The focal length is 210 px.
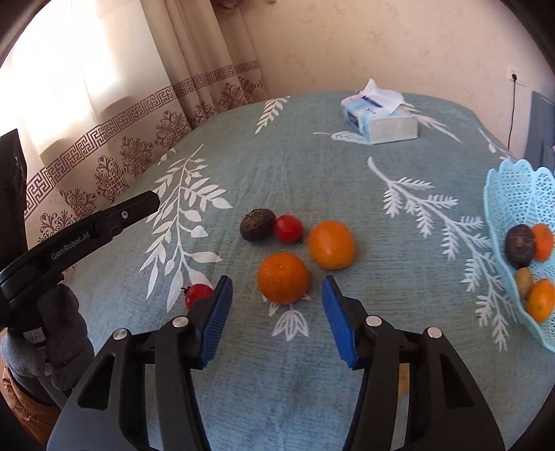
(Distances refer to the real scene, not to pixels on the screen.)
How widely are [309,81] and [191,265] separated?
1096 millimetres

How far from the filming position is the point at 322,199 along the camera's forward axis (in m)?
0.234

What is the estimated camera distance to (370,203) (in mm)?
209

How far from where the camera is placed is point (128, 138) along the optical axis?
0.462 metres

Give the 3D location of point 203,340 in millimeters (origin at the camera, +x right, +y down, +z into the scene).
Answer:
(-27, 43, 69)

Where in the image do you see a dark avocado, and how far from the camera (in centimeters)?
(257,224), 20.0 centimeters

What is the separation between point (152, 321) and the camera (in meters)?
0.175

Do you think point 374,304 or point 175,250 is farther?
point 175,250

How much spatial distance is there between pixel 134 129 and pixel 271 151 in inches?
17.91

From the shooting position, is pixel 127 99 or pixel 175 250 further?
pixel 127 99

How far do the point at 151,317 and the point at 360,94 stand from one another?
47.2cm

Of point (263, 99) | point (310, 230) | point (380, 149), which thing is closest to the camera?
point (310, 230)

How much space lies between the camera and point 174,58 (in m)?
0.449

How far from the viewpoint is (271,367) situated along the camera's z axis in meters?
0.129

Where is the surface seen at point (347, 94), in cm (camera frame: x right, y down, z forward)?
(16.9, -31.2, 41.1)

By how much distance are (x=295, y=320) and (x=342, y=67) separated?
112.8cm

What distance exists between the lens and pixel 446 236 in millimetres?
155

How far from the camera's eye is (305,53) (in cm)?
80.1

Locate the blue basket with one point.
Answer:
(513, 194)
